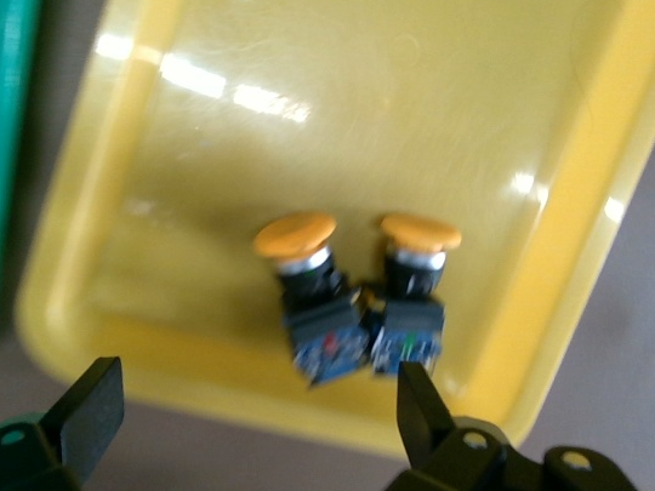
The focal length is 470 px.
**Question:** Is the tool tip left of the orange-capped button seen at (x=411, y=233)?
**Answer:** Yes

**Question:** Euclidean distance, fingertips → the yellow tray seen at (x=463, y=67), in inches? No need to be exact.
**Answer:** Around 7 in

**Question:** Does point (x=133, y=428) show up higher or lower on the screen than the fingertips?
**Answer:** Lower

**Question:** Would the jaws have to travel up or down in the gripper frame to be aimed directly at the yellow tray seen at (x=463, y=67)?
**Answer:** Up

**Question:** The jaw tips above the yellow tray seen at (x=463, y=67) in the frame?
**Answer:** No

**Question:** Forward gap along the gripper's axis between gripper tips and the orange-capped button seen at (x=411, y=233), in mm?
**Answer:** Around 72 mm

